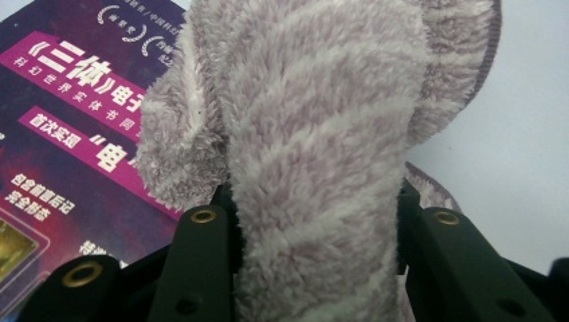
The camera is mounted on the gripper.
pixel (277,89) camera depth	0.063 metres.
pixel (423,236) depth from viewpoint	0.065 metres.
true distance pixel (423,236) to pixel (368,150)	0.024 metres.
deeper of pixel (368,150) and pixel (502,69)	Pixel (502,69).
